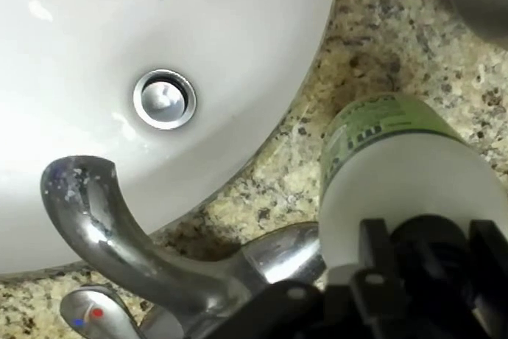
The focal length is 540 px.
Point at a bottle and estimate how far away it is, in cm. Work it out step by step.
Position in the image: (405, 172)
Opposite edges: (321, 187), (484, 161)
Size in pixels = √((484 − 321)² + (187 − 161)²) = 165 px
Physical size ≈ 6.3 cm
Depth = focal length × physical size ÷ size in pixels = 540 × 6.3 ÷ 165 = 20.6 cm
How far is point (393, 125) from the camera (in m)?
0.215
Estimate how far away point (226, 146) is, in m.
0.337
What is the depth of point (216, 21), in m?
0.306
